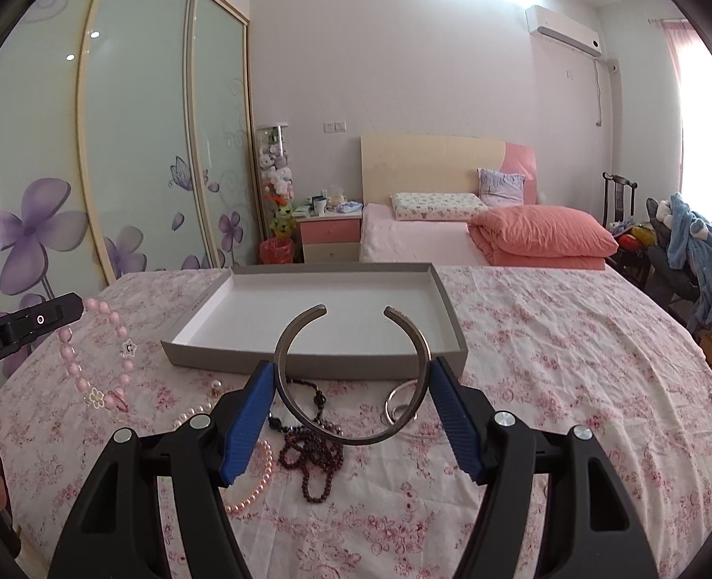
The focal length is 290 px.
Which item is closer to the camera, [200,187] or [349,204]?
[200,187]

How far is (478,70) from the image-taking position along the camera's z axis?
1668 millimetres

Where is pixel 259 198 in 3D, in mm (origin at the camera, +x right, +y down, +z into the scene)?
(-813, -763, 2243)

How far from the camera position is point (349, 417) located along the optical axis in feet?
0.744

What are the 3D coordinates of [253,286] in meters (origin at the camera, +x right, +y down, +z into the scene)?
(-0.164, -0.004, 0.441)

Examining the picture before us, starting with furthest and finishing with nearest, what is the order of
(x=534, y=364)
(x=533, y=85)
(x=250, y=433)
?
(x=533, y=85)
(x=534, y=364)
(x=250, y=433)

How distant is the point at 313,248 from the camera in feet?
6.845

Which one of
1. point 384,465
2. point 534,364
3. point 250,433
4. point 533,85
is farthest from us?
point 533,85

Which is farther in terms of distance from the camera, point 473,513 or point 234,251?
point 234,251

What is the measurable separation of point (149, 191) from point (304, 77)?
1.556m

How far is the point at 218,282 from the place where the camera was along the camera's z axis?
1.327 feet

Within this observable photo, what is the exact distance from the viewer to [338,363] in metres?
0.252

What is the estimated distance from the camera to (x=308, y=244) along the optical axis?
207.7 centimetres

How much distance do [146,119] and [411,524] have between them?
61.06 inches

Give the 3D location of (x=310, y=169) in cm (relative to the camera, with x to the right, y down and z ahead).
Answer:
(-36.0, -96.2, 215.1)

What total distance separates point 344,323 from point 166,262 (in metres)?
1.248

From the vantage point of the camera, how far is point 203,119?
132.1 cm

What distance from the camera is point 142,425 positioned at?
199mm

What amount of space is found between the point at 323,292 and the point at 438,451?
28.1 centimetres

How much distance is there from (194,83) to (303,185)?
4.080 ft

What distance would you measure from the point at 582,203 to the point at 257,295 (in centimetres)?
299.6

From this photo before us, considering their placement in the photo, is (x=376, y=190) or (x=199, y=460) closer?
(x=199, y=460)

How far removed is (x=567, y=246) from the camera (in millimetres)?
999
